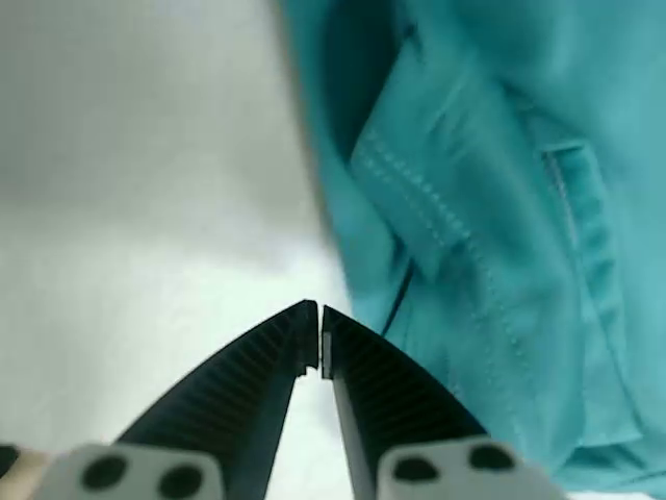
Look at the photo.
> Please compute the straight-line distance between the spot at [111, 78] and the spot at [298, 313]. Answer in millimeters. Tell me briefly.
Best guess: 76 mm.
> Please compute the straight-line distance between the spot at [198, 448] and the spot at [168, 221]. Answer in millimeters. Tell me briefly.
Best guess: 71 mm.
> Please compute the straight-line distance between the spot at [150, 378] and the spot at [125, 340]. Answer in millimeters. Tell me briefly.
Best guess: 16 mm.
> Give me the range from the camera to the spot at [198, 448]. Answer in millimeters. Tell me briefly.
81 mm.
